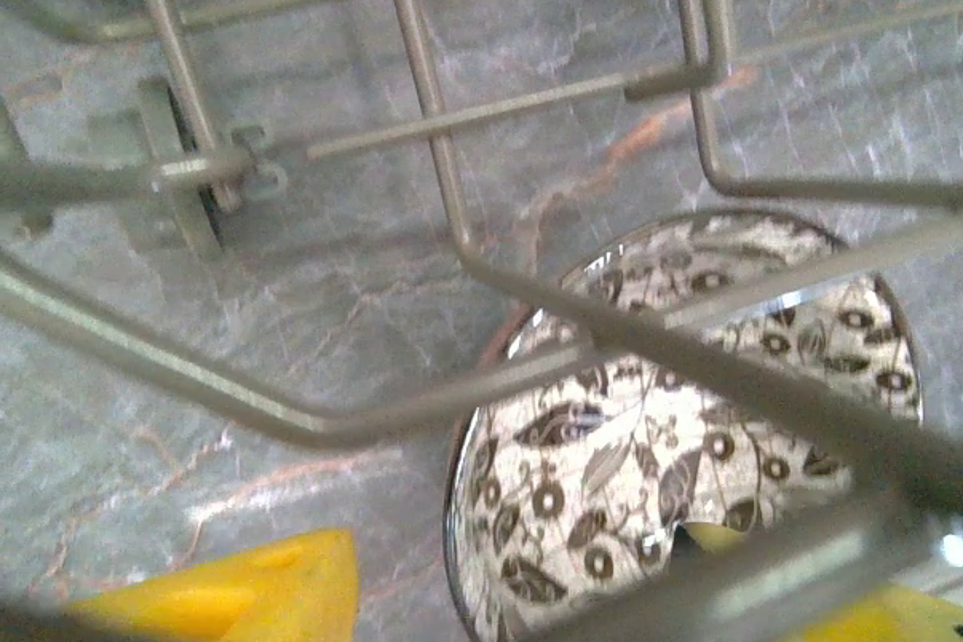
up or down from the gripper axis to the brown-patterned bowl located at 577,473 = down
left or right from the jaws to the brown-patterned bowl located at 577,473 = right
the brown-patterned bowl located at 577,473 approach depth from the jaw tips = 7.1 cm
